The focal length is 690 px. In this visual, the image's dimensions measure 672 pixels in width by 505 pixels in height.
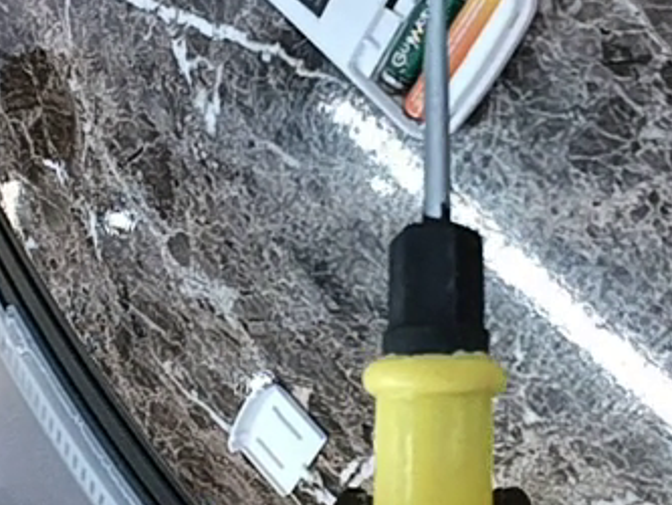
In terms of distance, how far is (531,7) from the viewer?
0.533 feet

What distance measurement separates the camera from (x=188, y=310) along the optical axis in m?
0.31

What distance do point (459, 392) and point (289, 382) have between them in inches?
7.73

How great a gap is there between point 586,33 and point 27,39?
32.8 cm

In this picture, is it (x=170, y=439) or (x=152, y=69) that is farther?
(x=170, y=439)

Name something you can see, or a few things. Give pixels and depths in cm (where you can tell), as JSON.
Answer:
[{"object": "batteries", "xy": [446, 29]}, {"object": "screwdriver", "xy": [430, 449], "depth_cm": 8.2}]

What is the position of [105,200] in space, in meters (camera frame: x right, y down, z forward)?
(-0.116, -0.024, 0.337)

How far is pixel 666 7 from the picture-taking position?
145mm

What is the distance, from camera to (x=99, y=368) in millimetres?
388

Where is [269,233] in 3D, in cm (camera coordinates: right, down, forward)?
(-2.5, -0.7, 25.8)

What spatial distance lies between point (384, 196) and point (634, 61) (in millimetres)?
90

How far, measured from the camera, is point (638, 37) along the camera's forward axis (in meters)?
0.15

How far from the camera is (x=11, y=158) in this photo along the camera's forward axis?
412 mm

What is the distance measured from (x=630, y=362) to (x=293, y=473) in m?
0.16

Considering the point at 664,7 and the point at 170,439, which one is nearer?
the point at 664,7

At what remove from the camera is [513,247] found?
0.19 m

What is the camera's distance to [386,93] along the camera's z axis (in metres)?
0.19

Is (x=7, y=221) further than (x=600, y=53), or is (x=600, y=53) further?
(x=7, y=221)
